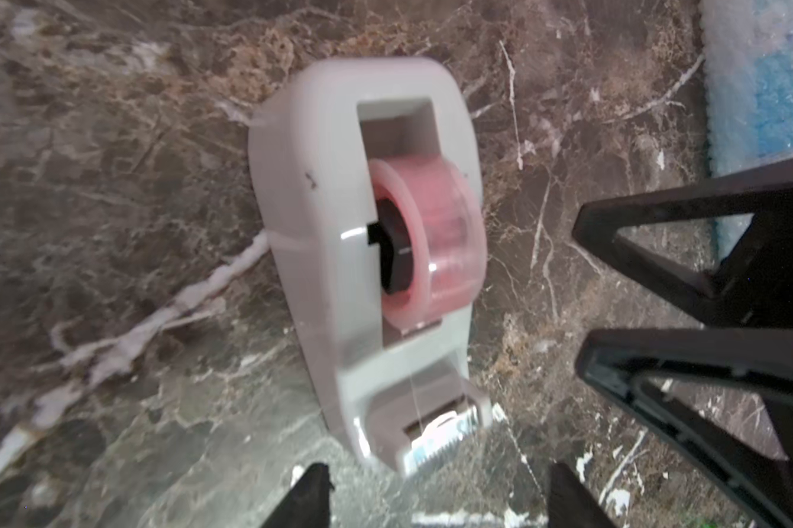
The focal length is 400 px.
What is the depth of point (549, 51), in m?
0.20
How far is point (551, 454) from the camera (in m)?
0.22
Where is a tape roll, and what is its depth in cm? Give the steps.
Position in the image: (421, 183)
Edge pixels: (423, 156), (438, 318)
Size in the image = sqrt((438 - 423)^2 + (318 - 156)^2) = 163 px
Actual size: about 4.2 cm
Depth = focal length * actual size / size in the image = 400 * 4.2 / 163 = 10.3 cm
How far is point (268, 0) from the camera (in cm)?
13.0
